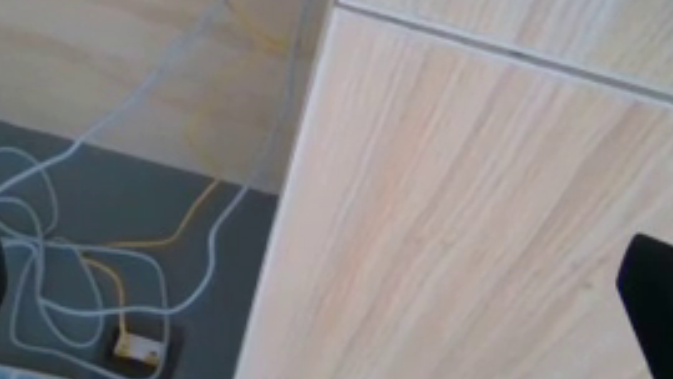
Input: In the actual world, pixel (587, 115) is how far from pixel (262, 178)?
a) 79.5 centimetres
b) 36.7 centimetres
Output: a) 79.5 centimetres
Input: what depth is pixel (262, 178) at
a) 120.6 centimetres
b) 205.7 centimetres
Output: a) 120.6 centimetres
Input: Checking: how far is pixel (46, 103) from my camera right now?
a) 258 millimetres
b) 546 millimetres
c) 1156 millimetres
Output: c) 1156 millimetres
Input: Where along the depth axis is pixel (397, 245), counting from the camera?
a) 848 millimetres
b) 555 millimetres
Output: b) 555 millimetres
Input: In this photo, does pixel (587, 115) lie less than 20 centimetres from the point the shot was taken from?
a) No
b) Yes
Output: a) No
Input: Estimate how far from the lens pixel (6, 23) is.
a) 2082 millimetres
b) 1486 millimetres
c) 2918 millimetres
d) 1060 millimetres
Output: d) 1060 millimetres
